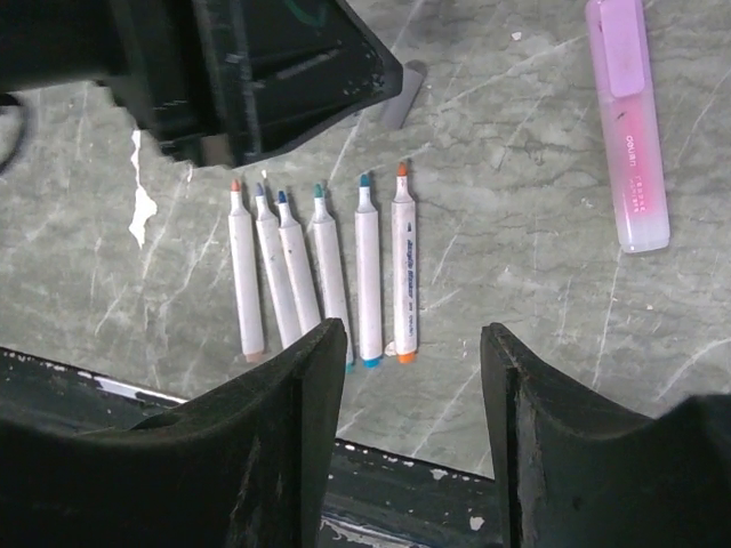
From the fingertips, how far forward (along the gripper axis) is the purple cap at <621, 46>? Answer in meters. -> 0.129 m
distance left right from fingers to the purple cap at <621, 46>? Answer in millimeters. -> right 87 mm
